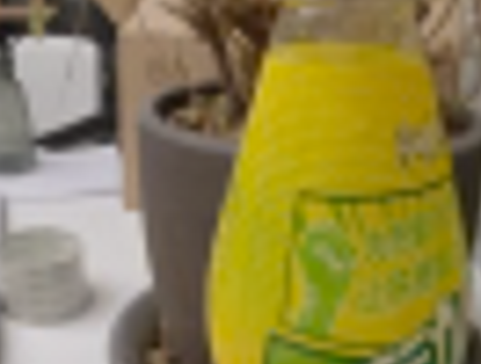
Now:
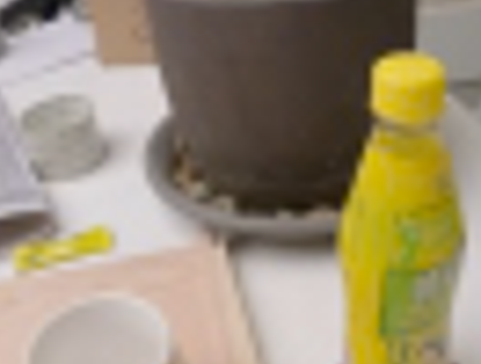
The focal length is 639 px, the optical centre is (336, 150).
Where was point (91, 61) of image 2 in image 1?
[114, 200]
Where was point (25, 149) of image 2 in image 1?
out of view
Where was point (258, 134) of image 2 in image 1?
hidden
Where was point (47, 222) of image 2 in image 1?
out of view
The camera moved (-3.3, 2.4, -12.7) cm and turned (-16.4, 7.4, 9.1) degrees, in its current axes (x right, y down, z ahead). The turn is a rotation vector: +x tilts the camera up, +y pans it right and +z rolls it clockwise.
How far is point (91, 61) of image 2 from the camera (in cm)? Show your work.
Match in image 1: (114, 200)
Lens distortion: too large to triangulate
Estimated depth ≈ 85.3 cm
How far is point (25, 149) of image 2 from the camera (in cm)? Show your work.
Match in image 1: out of view, so can't triangulate
Estimated depth ≈ 59.4 cm
